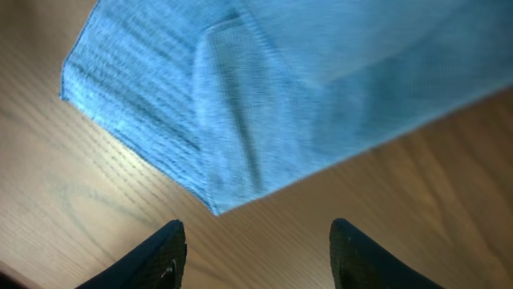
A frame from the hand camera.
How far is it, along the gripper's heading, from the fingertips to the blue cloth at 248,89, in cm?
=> Around 9.6 centimeters to go.
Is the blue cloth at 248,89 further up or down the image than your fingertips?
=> The blue cloth at 248,89 is further up in the image.
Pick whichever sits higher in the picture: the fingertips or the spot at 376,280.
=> The fingertips are higher in the picture.
